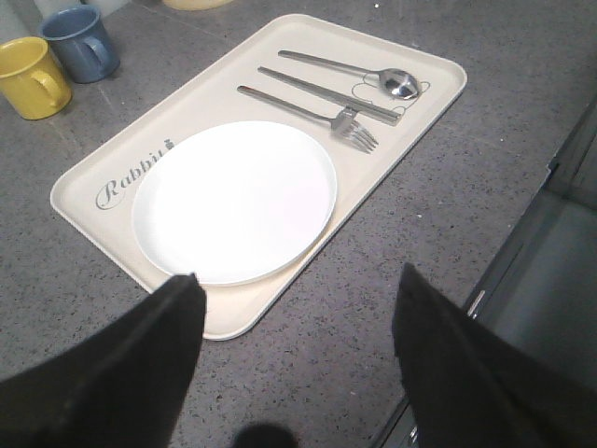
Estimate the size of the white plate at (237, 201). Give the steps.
Physical span ≈ 18.1 cm
Opposite edges: (138, 243), (331, 162)
Span in the image = sqrt((331 - 138)^2 + (243 - 162)^2) = 209 px
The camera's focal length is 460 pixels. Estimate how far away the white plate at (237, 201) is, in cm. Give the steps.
Distance = focal length * physical span / span in the image = 460 * 18.1 / 209 = 39.8 cm
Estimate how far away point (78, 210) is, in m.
0.444
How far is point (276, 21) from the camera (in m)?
0.589
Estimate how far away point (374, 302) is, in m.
0.345
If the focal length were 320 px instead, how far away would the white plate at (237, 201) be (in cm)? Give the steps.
Distance = focal length * physical span / span in the image = 320 * 18.1 / 209 = 27.7 cm
